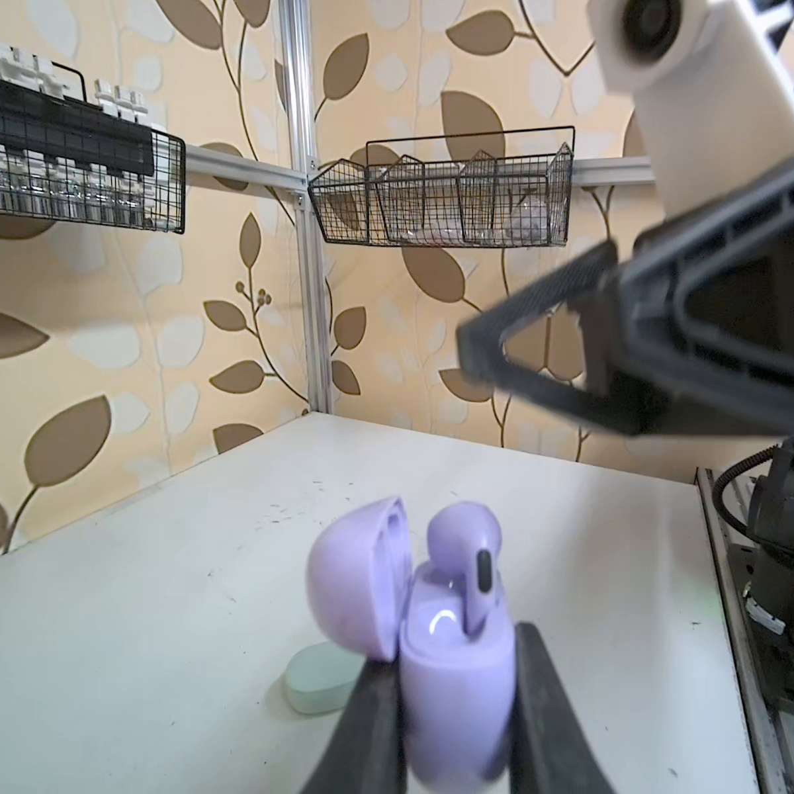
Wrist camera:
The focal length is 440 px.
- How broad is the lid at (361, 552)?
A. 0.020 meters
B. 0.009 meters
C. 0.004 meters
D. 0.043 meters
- A
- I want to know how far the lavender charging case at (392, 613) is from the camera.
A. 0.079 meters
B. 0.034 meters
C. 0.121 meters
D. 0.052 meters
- A
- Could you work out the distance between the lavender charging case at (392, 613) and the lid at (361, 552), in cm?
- 1.2 centimeters
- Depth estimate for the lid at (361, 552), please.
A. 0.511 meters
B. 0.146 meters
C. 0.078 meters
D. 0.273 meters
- C
